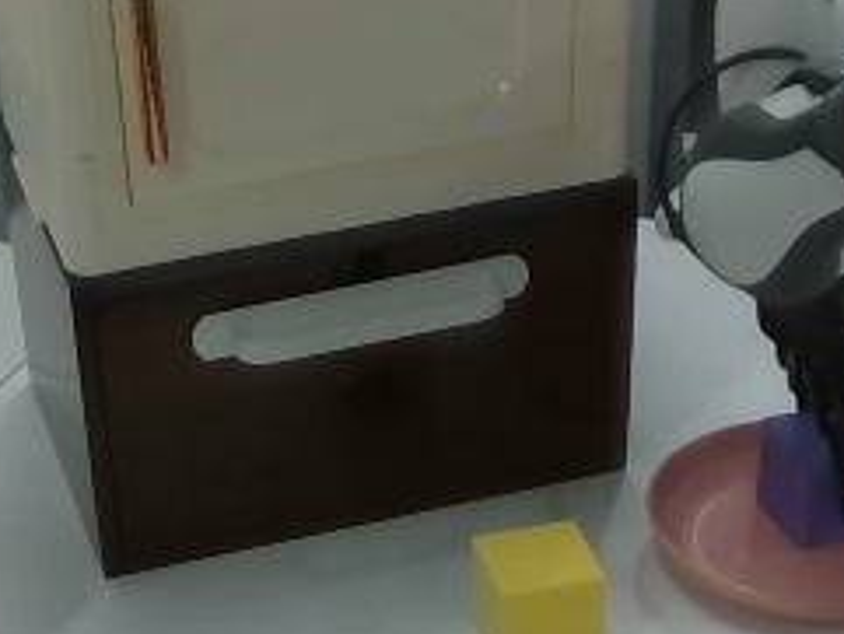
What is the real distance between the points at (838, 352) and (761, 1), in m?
0.22
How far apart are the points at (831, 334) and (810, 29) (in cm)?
19.2
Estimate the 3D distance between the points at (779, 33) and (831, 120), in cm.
15.0
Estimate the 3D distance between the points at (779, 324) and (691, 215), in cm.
18.3
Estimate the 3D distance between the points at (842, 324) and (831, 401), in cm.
5.5
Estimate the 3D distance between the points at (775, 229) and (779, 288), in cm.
4.1
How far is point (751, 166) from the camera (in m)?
1.01
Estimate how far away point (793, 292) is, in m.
1.04
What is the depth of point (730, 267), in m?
1.05
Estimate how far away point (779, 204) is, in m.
1.00
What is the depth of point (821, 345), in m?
1.20
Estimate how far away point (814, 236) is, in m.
1.00
